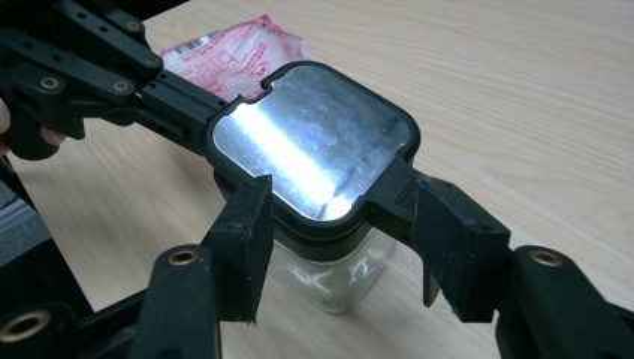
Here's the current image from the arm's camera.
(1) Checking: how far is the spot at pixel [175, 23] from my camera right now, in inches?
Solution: I'd say 17.9 inches.
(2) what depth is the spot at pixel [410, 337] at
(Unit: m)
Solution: Roughly 0.167 metres from the viewpoint.
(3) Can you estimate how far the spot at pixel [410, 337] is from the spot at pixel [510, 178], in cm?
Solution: About 13.3 centimetres.
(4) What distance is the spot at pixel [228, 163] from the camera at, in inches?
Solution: About 5.0 inches from the camera.
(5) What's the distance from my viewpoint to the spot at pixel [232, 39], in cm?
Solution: Its depth is about 31.8 centimetres.
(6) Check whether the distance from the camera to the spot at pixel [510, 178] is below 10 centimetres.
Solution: nope
